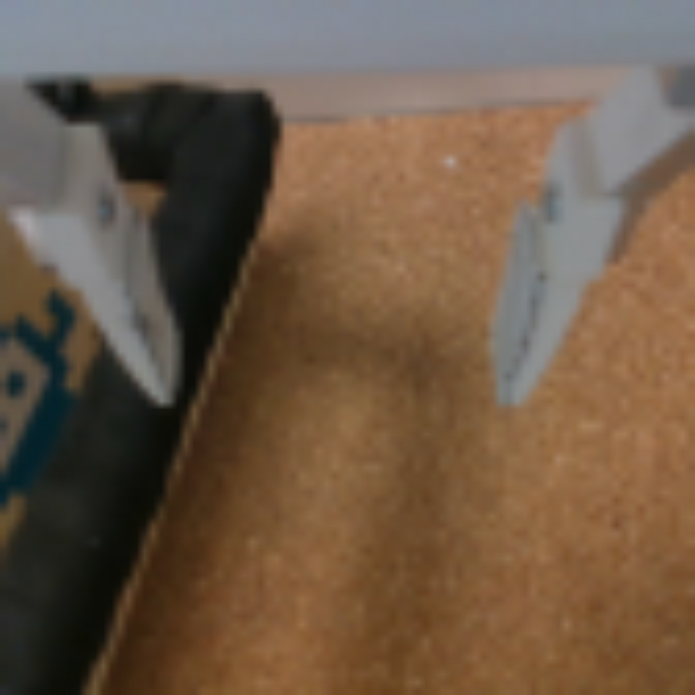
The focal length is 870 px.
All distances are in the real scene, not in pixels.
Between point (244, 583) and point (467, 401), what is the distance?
0.120 m

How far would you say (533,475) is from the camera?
0.349 m

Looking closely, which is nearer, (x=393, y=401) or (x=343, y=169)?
(x=393, y=401)

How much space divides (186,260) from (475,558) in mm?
172

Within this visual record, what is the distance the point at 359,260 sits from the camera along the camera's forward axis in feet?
1.424

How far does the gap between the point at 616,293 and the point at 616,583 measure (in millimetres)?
129

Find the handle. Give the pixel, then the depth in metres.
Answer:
(186, 186), 0.251 metres

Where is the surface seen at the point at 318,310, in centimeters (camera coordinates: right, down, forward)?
(-1.8, -1.9, 42.4)

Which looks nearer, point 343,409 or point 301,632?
point 301,632

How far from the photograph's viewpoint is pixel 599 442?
0.349m

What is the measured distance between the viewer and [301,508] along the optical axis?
36.8 centimetres

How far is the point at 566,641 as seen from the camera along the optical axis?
31.3 cm

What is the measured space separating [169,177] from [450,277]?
0.186m

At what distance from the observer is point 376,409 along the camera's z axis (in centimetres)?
38.5

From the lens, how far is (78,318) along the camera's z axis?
31.5cm

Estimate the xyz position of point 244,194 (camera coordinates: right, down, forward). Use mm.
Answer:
(-33, -46, 256)

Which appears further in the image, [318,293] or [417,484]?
[318,293]

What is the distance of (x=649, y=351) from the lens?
365mm
